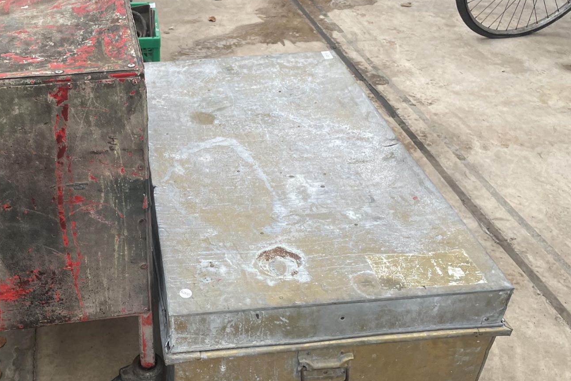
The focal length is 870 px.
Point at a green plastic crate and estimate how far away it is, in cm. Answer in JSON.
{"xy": [152, 40], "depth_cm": 245.1}
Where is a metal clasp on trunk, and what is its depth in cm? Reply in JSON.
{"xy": [323, 368], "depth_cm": 151.7}
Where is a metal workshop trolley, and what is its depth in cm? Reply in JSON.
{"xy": [2, 148], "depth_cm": 132.8}
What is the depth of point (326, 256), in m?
1.529
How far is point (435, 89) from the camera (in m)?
2.821
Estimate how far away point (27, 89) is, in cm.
128.1
